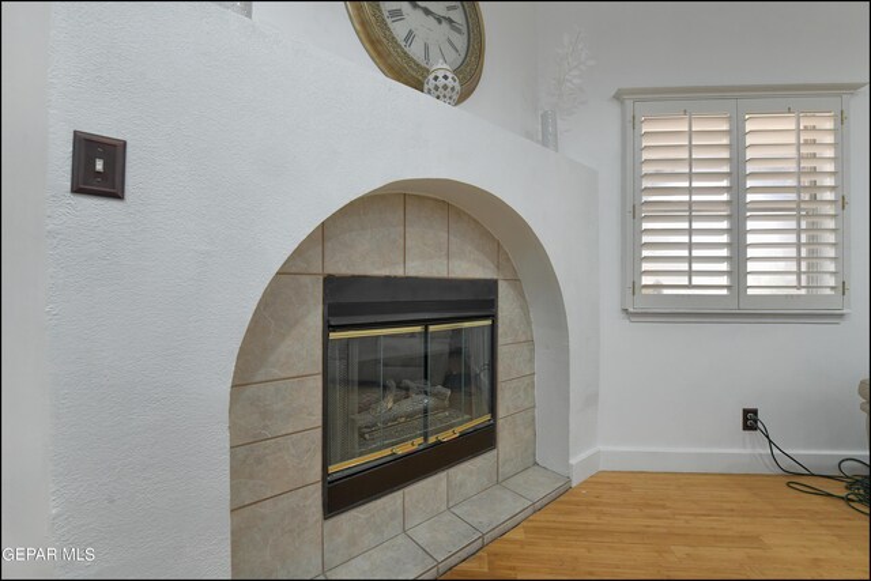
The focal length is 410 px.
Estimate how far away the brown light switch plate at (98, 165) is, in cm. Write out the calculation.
Edges: (98, 134), (98, 196)
Real size ≈ 9.6 cm
Apparent size = 196 - 134 = 62 px
Depth = focal length * real size / apparent size = 410 * 9.6 / 62 = 63.5 cm
